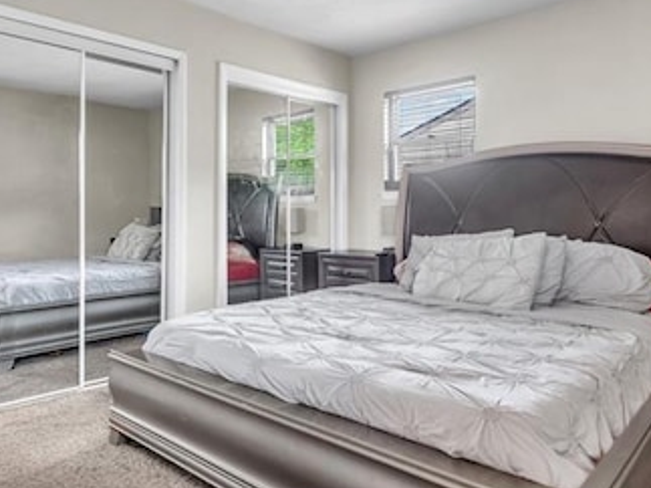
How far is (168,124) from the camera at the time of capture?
3944mm

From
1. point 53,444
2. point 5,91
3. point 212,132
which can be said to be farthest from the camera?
point 212,132

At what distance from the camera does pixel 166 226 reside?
3.99m

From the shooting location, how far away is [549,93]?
3830mm

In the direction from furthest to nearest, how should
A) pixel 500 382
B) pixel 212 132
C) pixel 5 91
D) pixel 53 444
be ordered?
pixel 212 132
pixel 5 91
pixel 53 444
pixel 500 382

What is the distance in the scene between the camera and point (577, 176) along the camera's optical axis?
3439mm

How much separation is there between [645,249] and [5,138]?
3.88m

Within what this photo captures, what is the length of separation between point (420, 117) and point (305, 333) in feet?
9.86

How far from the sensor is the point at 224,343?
2.20 metres

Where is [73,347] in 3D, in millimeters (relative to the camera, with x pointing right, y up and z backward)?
(-1680, -693, -3726)

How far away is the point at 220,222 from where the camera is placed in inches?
165

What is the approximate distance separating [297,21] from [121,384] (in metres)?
3.08

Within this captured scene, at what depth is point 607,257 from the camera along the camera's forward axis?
9.76ft

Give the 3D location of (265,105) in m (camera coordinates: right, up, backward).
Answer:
(-0.50, 1.18, -4.57)

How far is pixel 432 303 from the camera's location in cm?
301

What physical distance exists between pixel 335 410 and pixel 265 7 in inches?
129

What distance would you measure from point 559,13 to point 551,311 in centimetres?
235

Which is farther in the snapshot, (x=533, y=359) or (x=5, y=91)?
(x=5, y=91)

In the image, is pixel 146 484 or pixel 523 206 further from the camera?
pixel 523 206

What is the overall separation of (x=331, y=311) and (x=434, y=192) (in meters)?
1.76

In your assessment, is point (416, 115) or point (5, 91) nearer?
point (5, 91)

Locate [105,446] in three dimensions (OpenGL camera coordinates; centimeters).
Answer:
(-105, -97, -267)

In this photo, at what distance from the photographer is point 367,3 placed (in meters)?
3.90
